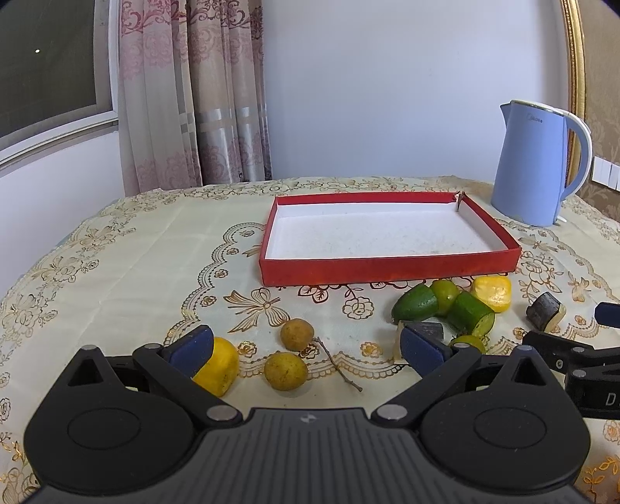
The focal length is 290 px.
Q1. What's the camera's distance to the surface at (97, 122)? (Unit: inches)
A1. 26.8

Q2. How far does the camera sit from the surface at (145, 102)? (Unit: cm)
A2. 68.2

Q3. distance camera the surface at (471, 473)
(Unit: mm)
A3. 36

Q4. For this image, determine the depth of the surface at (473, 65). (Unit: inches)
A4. 30.8

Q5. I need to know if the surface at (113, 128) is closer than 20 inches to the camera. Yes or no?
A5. no

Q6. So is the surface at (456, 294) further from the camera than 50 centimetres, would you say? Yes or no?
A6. no

